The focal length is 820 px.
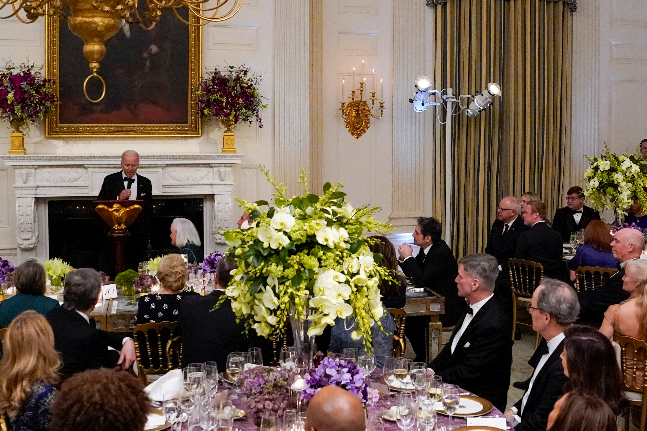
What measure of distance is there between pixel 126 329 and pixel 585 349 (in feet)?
11.5

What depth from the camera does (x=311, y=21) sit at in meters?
9.82

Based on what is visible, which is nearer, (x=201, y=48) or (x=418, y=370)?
(x=418, y=370)

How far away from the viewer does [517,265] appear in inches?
298

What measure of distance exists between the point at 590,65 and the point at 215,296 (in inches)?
315

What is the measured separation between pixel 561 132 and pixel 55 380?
27.6ft

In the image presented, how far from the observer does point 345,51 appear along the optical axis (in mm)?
10001

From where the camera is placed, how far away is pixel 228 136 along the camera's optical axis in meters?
9.21

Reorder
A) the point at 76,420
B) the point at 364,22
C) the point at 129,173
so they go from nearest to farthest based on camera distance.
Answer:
the point at 76,420
the point at 129,173
the point at 364,22

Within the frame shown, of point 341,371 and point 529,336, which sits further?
point 529,336

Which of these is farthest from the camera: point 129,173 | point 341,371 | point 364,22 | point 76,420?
point 364,22

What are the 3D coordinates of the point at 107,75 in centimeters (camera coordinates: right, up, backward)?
(-236, 154, -907)

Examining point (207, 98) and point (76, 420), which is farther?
point (207, 98)

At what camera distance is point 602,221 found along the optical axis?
7605 millimetres

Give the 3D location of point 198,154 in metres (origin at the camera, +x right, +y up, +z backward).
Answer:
(-1.38, 0.68, -9.17)

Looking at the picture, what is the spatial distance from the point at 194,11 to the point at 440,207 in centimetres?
568

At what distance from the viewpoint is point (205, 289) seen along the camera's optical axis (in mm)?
6235

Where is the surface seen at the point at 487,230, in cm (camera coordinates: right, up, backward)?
(211, -19, -1051)

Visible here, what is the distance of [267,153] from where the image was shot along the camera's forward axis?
31.2ft

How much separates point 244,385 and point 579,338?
142 cm

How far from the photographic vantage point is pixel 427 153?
10.3 meters

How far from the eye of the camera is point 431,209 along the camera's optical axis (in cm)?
1039

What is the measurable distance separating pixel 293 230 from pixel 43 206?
6.39 metres
